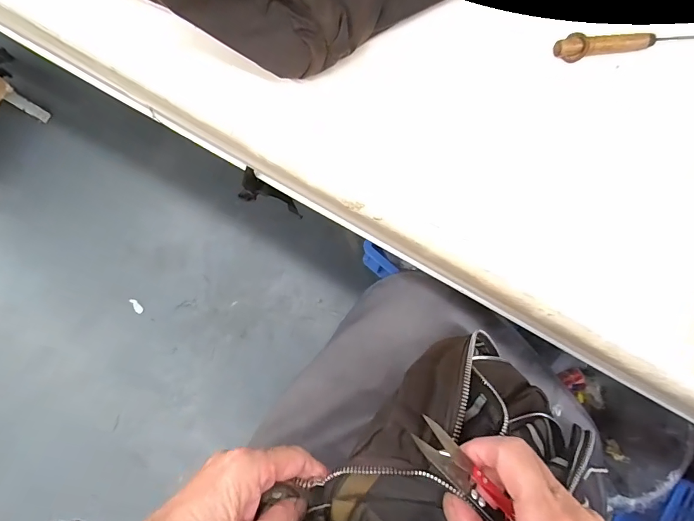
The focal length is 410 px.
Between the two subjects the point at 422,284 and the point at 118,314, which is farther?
the point at 118,314

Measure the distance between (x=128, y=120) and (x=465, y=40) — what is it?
0.96 m

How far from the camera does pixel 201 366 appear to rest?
2.999 feet

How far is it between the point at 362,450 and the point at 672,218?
25.7 cm

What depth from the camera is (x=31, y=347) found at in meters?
0.94

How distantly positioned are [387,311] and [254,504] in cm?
19.6

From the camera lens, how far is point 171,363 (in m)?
0.91

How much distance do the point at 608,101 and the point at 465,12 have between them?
122 mm

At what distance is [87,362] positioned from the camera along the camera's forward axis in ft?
2.98

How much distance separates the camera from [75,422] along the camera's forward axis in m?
0.88

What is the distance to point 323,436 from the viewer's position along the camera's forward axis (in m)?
0.35

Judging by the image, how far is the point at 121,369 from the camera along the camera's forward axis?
901 mm

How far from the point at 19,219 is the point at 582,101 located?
1227 mm

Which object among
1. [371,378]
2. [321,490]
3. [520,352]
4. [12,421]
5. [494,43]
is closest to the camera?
[321,490]

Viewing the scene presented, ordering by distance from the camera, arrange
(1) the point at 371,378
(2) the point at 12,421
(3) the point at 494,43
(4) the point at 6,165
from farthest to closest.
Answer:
(4) the point at 6,165 > (2) the point at 12,421 > (1) the point at 371,378 > (3) the point at 494,43

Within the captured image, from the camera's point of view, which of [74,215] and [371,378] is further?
[74,215]

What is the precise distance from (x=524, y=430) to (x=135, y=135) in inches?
41.18

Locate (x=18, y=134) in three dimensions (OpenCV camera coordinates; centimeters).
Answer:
(-82.0, -31.3, 102.0)

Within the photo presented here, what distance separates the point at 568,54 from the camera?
0.943 feet

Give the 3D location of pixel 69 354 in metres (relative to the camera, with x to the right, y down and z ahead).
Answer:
(-0.628, 0.213, 0.923)

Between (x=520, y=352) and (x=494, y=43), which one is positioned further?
(x=520, y=352)

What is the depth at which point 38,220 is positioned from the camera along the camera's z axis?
1020 millimetres

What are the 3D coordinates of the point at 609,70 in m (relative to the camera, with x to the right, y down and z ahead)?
(0.190, -0.138, 0.293)
